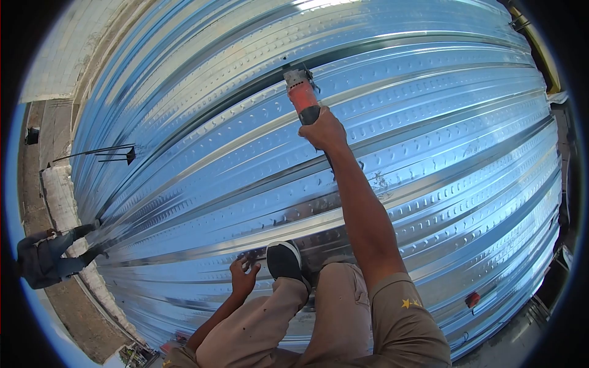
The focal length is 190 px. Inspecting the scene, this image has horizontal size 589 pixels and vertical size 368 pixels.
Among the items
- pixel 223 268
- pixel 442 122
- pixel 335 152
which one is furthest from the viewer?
pixel 223 268

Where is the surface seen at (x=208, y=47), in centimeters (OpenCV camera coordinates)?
(-37.6, -62.4, 60.1)

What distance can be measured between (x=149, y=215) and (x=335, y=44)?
106.3cm

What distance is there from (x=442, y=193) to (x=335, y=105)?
0.412 metres

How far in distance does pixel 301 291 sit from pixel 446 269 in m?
0.536

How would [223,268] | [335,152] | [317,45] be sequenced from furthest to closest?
[223,268]
[317,45]
[335,152]

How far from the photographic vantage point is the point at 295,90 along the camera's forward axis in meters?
0.444

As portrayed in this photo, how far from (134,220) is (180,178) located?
0.524 metres

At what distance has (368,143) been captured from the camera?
0.509 m

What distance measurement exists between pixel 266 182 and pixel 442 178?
576 millimetres

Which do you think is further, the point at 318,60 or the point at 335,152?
the point at 318,60

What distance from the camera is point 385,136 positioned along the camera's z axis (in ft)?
1.616

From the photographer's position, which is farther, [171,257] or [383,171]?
[171,257]

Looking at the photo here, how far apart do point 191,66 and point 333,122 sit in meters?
0.765

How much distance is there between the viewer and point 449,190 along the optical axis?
16.78 inches

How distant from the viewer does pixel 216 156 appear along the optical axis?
1.929 feet

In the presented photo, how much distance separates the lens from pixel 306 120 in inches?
16.92

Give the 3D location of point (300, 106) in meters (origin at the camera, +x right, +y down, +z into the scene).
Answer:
(0.017, -0.204, 0.441)

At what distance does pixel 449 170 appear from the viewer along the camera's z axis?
45.4 centimetres

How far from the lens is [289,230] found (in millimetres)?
604

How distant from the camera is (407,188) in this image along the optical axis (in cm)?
50.4

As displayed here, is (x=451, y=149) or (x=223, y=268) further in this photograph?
(x=223, y=268)

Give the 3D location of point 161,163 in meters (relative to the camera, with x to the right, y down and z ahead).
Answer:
(-0.633, -0.115, 0.739)
